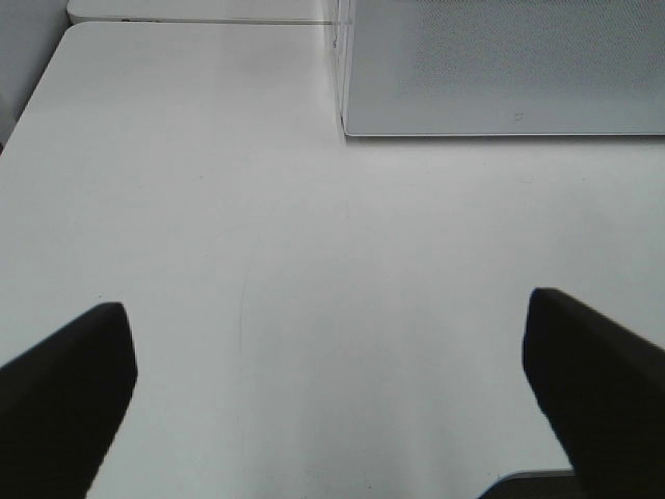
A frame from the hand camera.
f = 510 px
Estimate how far the microwave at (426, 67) sits to the left or right of the gripper tips.
right: 9.3 centimetres
How far past the fingertips, in the pointing direction, is the microwave?
38.9 centimetres
The microwave: how far above or below the gripper axis, as the wrist camera sees it?
up: 4.2 centimetres
